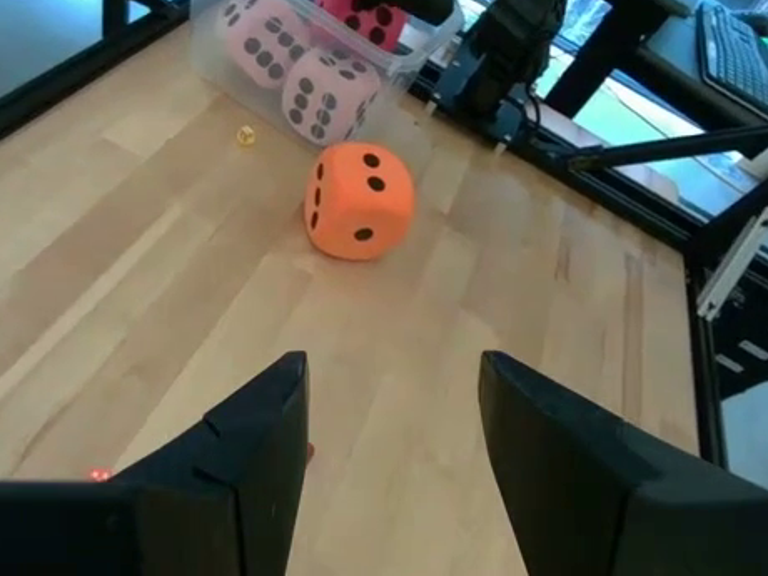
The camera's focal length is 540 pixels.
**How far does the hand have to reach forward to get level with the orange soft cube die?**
0.356m

